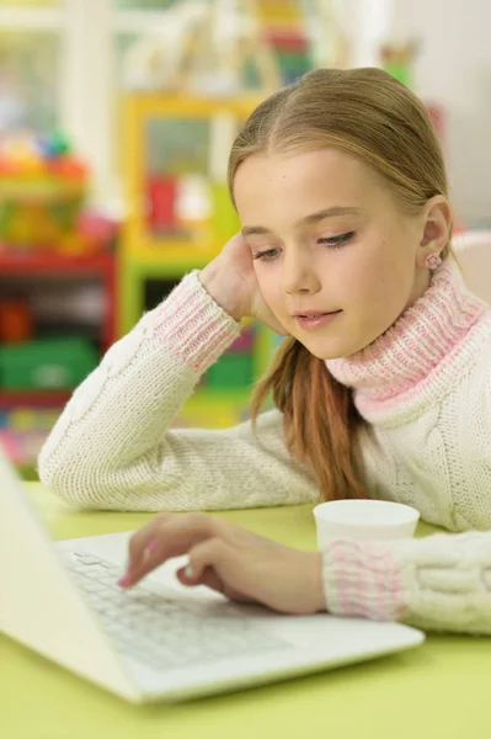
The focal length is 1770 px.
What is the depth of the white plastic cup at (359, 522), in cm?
123.1
